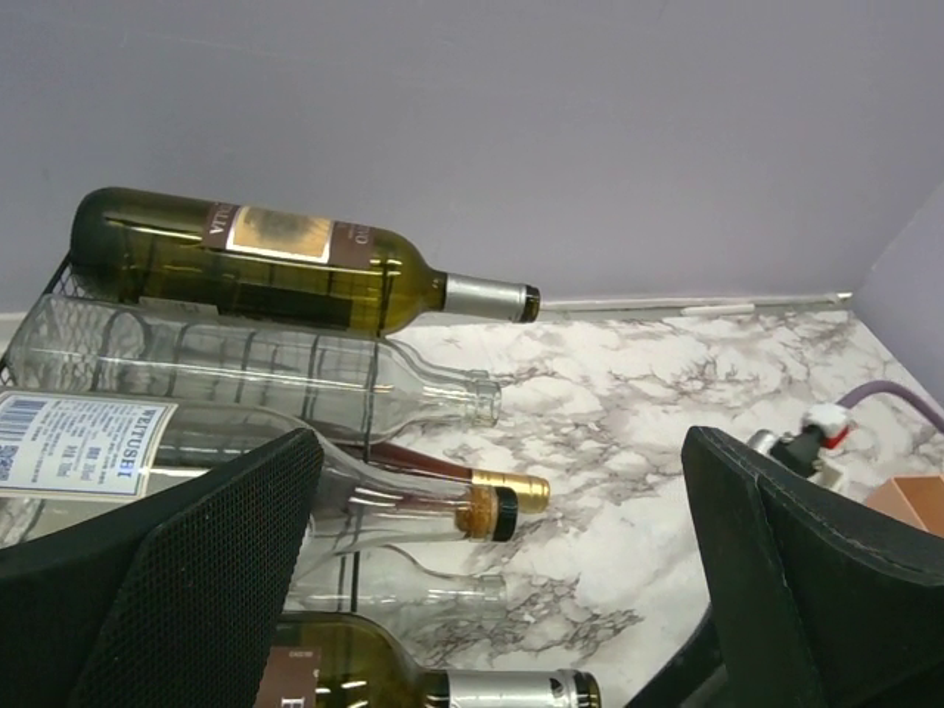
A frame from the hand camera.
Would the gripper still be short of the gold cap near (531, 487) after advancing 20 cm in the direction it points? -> No
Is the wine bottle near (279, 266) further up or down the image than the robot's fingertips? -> Up
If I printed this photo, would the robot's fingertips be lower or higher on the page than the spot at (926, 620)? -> Higher
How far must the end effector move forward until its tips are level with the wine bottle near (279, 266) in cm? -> 22.0 cm
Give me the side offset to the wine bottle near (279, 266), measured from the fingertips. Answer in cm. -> Left by 14.8 cm
